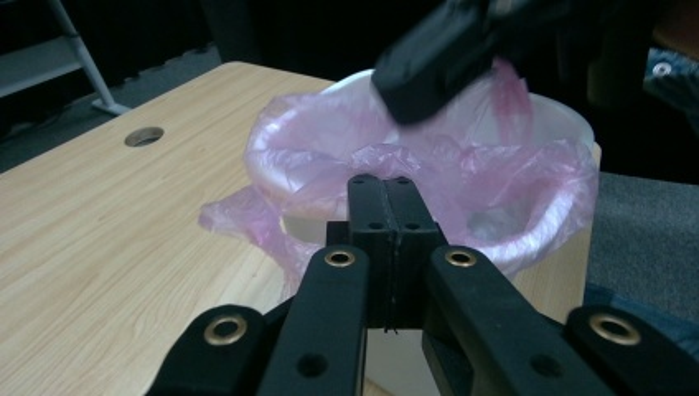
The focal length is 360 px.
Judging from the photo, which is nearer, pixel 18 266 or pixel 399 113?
pixel 399 113

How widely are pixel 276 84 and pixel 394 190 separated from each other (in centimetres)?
51.2

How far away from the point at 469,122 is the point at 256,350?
6.37 inches

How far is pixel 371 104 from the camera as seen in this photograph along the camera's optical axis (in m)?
0.18

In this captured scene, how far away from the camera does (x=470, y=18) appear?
0.391ft

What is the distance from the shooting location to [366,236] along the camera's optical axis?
8.3 centimetres

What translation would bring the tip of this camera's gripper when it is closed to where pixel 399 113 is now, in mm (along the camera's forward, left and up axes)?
(10, -8, 37)

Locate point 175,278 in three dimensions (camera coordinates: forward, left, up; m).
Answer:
(0.298, 0.145, -0.066)

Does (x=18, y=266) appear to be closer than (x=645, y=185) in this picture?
Yes

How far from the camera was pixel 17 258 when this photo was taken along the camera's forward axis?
320mm

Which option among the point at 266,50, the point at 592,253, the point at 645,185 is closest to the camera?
the point at 592,253

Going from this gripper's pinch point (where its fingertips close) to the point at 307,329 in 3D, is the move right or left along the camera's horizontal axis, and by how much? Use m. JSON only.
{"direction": "left", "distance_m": 0.016}

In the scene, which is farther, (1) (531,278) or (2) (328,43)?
(2) (328,43)

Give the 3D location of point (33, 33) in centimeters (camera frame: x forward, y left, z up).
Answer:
(171.3, 152.0, 79.2)

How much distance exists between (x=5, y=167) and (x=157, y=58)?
3.769 ft

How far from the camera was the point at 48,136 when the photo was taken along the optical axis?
1.81 metres

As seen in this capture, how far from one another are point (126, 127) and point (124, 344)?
1.127 ft

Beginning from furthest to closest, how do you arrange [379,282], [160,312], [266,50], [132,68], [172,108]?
[132,68] > [266,50] > [172,108] > [160,312] > [379,282]

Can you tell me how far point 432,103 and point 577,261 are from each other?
0.808ft

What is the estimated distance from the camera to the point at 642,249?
1.09 m

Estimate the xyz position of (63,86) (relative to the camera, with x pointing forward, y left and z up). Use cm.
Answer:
(196.0, 158.1, 61.7)

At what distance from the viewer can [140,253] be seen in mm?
320

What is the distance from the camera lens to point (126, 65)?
222.0 cm

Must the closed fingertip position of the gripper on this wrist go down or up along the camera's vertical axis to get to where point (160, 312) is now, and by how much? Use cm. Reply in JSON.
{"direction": "down", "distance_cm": 8.0}

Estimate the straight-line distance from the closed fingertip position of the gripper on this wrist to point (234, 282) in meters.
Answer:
0.21

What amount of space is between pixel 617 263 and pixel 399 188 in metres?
1.25

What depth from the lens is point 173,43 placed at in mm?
2455
